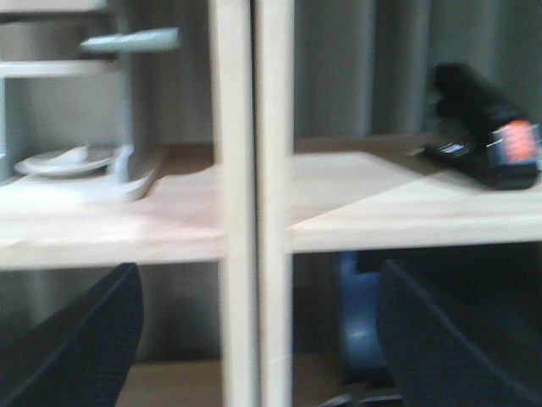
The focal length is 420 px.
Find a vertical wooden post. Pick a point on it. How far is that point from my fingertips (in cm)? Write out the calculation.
Where the fingertips would meet: pixel (262, 289), depth ≈ 12.0 cm
Vertical wooden post: pixel (251, 204), depth ≈ 26.3 cm
Ahead = object depth − fingertip depth = 26.3 − 12.0 = 14.3 cm
Right of the fingertips ≈ -0.6 cm
Down from the fingertips ≈ -1.8 cm
Straight-line distance = √(ahead² + right² + down²) = √(14.3² + (-0.6)² + (-1.8)²) = 14.4 cm
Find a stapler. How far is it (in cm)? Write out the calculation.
Location: (486, 139)
Edges: (462, 172), (500, 92)
Apparent span = √((500 − 462)² + (172 − 92)²) = 89 px
Physical span ≈ 7.8 cm
Depth = focal length × physical span ÷ apparent span = 420 × 7.8 ÷ 89 = 36.8 cm
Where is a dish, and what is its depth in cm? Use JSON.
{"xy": [67, 162], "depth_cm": 42.0}
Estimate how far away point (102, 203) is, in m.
0.343
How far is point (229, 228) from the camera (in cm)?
26.2
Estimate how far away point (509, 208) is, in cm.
30.1
